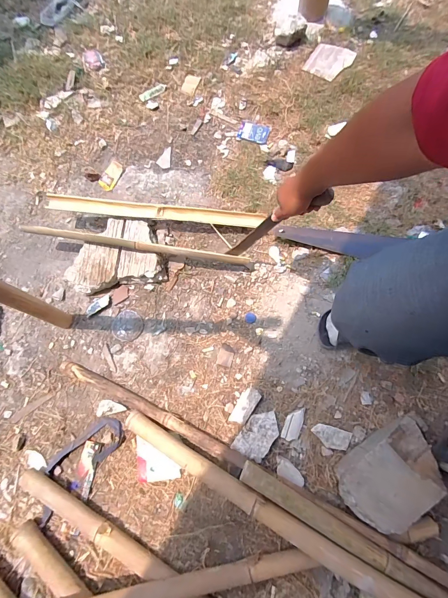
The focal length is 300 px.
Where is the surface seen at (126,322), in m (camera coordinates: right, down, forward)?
(-0.287, 0.070, 0.895)

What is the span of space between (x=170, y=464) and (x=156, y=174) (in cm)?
89.4

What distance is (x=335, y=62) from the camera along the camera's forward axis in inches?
43.85

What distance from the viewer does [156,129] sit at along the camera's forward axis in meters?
1.111

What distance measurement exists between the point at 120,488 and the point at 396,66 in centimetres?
163.7

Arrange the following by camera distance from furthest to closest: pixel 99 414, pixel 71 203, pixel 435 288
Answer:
pixel 71 203 → pixel 99 414 → pixel 435 288

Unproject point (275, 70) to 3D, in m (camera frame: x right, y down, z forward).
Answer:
(0.192, -0.860, 1.142)

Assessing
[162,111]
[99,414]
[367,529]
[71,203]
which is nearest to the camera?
[367,529]

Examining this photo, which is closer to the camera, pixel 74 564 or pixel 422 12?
pixel 74 564

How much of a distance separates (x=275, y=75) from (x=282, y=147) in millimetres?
324

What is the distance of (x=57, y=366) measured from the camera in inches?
33.84

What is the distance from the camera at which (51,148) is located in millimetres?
1085

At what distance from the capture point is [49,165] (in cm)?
107.3

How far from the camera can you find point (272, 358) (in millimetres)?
832

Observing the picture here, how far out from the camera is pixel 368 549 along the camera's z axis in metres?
0.638

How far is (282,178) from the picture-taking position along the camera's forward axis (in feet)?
3.401

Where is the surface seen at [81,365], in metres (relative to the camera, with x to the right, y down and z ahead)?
(-0.404, 0.190, 0.863)

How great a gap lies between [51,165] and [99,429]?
35.73 inches

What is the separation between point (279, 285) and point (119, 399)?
546 mm

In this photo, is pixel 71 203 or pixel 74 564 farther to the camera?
pixel 71 203

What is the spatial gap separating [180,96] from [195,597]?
1497 mm

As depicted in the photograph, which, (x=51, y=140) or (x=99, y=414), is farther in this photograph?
(x=51, y=140)

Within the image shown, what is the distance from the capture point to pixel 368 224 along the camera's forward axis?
95.3 cm
